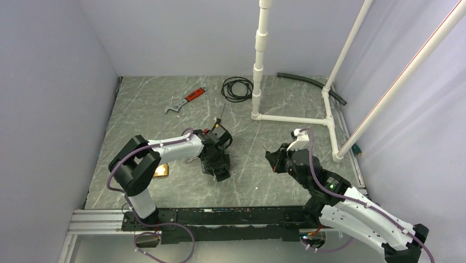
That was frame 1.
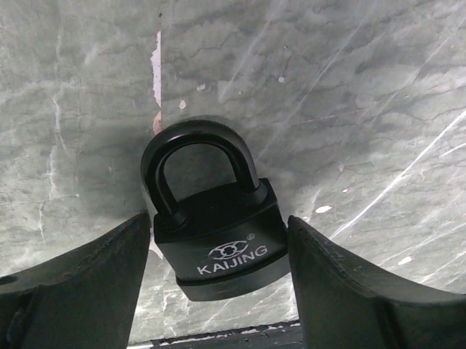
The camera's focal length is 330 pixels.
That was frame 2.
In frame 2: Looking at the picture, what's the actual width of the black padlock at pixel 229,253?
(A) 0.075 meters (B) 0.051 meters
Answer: (B) 0.051 meters
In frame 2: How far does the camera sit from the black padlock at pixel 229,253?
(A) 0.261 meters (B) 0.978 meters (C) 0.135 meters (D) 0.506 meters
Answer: (C) 0.135 meters
